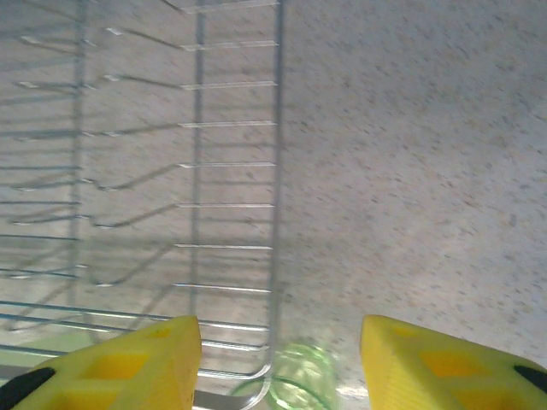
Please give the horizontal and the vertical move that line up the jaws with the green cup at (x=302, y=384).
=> right 2.0 centimeters / down 16.0 centimeters
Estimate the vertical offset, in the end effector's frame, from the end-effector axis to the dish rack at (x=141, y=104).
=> up 2.4 centimeters
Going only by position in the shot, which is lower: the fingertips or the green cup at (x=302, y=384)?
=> the green cup at (x=302, y=384)
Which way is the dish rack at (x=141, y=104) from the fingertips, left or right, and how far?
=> left 12.1 centimeters
